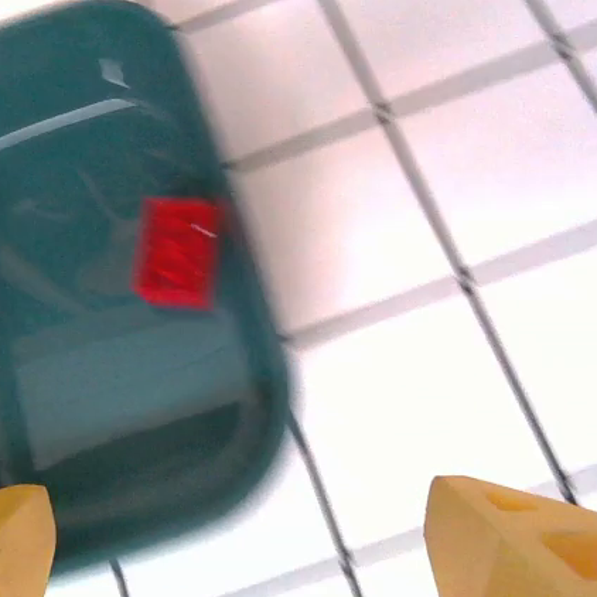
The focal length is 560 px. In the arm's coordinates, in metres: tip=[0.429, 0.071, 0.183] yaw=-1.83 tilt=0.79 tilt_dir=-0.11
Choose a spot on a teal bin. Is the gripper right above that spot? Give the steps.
Teal bin: pixel (13, 152)
Going straight down, the gripper lands at: (291, 497)
Error right in the image: about -0.145 m
Error up in the image: about 0.187 m
Image right, in the arm's axes = (cos(yaw), sin(yaw)) = (cos(-1.83), sin(-1.83)) = (-0.256, -0.967)
Image up, in the arm's axes = (-sin(yaw), cos(yaw)) = (0.967, -0.256)
Move = error right * image right + error up * image up = -0.145 * (-0.256, -0.967) + 0.187 * (0.967, -0.256) = (0.218, 0.092) m
Target = tip + move = (0.429, 0.071) + (0.218, 0.092) = (0.647, 0.163) m
Distance to move = sqrt(0.218^2 + 0.092^2) = 0.237 m
Lined up (within 0.02 m)? 0.237 >= 0.02, so no
